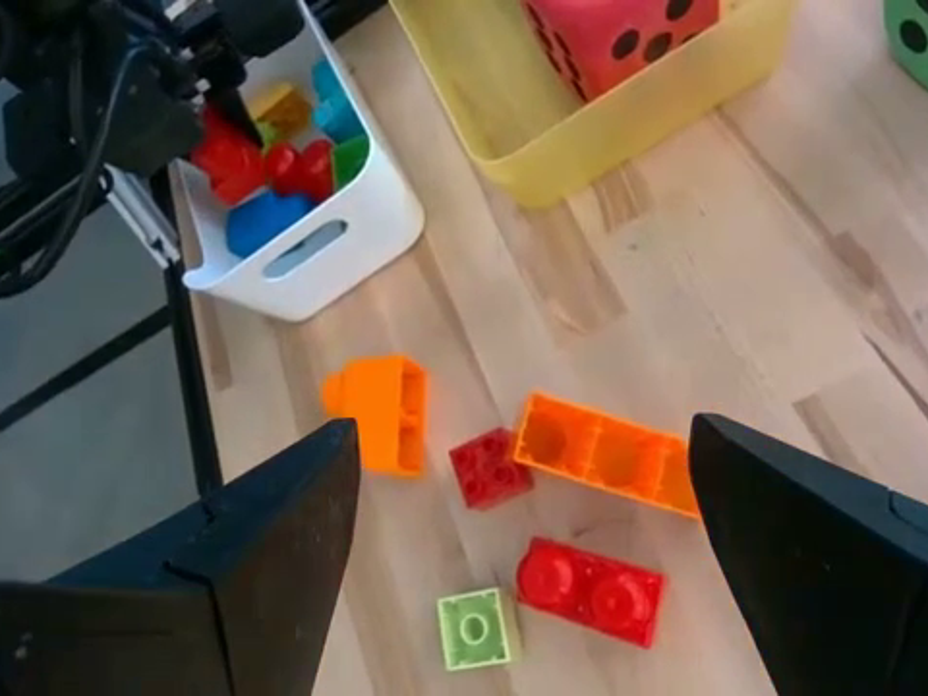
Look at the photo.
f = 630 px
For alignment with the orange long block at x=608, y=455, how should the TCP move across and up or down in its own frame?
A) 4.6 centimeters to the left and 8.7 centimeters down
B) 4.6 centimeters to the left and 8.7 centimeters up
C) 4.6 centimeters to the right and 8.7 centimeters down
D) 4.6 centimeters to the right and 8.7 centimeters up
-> C
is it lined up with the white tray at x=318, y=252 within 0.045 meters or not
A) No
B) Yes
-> A
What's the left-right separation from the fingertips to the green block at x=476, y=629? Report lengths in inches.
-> 0.5 inches to the left
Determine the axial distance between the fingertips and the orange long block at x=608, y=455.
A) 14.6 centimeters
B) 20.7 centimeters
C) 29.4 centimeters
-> A
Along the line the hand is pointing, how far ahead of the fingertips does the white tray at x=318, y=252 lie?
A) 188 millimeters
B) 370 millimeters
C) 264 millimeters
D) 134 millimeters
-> C
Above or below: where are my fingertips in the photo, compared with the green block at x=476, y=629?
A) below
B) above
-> B
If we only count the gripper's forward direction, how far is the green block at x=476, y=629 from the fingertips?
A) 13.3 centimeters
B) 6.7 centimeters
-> A
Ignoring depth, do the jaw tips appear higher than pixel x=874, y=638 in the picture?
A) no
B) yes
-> B
